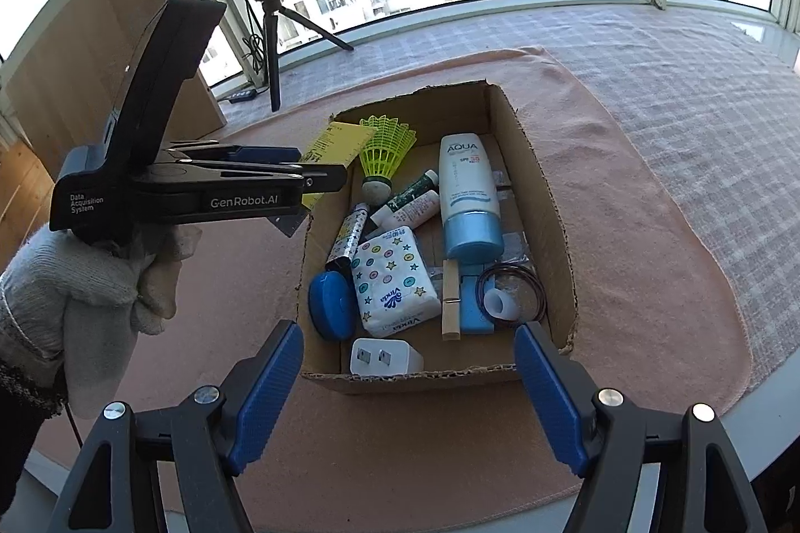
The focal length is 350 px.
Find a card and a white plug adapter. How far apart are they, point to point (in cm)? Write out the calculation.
Card: at (337, 149), depth: about 24.8 cm
White plug adapter: at (385, 356), depth: about 18.9 cm
Difference in the image plane: about 13.7 cm
Depth difference = 24.8 - 18.9 = 5.9 cm
Total distance = sqrt(difference in the image plane^2 + depth difference^2) = sqrt(13.7^2 + 5.9^2) = 14.9 cm
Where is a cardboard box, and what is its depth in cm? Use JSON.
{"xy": [541, 203], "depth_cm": 23.5}
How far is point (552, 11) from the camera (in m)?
0.542
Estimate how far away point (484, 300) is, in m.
0.224
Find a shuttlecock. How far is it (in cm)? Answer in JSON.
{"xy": [385, 157], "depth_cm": 31.7}
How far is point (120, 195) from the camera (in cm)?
11.0
